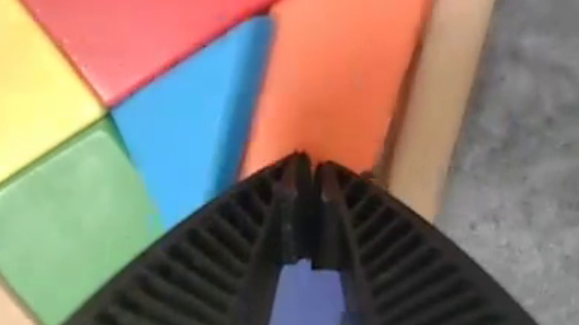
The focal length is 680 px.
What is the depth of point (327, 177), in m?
0.117
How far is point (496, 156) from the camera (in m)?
0.132
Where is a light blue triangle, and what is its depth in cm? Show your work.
Pixel: (189, 130)
Edge pixels: (178, 65), (240, 160)
Span in pixels = sqrt((240 - 178)**2 + (160 - 65)**2) = 113 px
Physical span ~ 2.0 cm
Depth = focal length * physical span / span in pixels = 680 * 2.0 / 113 = 12.0 cm
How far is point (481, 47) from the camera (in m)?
0.119
